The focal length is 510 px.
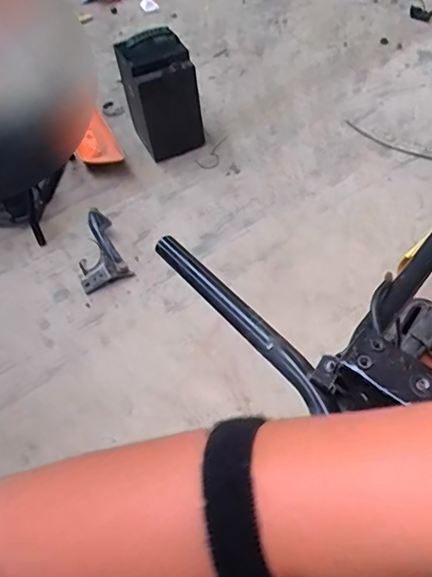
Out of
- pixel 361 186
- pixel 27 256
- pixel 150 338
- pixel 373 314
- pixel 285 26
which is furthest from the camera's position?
pixel 285 26

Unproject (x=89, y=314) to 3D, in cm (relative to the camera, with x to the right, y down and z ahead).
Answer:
(-27.2, 5.6, 111.8)

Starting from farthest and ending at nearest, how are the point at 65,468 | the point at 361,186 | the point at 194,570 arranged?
the point at 361,186 → the point at 65,468 → the point at 194,570

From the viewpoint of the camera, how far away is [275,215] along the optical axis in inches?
50.09

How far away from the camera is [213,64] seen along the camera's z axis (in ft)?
5.85

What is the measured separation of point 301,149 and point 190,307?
0.63 meters

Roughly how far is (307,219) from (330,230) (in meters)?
0.06

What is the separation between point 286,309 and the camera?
1157 mm

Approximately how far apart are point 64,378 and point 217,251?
17.46 inches

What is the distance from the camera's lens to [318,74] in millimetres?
1693

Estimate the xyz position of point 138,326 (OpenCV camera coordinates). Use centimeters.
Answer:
(-16.7, 8.1, 110.7)

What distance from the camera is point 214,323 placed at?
107.3 cm

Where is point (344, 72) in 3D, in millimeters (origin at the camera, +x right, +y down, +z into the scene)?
(430, -720, 1687)

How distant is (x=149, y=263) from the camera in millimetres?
1185

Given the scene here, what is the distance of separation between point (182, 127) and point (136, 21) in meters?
0.88

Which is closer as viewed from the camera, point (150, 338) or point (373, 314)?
point (373, 314)

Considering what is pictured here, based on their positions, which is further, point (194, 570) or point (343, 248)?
point (343, 248)

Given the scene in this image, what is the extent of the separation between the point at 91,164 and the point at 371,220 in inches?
29.55

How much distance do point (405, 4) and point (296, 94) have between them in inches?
29.44

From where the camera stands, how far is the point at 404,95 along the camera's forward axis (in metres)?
1.57

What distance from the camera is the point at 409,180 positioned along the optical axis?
135.4 centimetres

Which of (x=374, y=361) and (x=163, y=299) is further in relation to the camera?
(x=163, y=299)

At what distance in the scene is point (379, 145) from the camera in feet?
4.75
